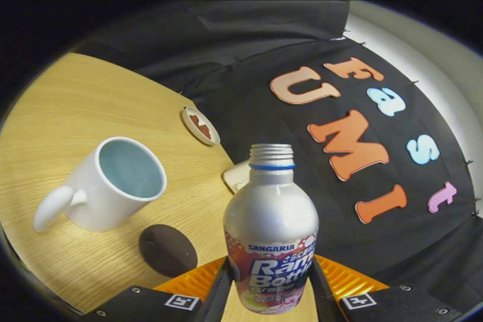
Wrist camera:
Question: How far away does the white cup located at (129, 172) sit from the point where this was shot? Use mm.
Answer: 189 millimeters

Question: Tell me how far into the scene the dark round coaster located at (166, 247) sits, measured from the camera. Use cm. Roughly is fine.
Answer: 25 centimeters

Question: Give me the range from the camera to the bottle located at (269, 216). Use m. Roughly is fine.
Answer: 0.11 meters

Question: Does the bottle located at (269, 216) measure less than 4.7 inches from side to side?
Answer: yes

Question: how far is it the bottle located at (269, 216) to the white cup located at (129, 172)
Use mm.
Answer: 190 millimeters

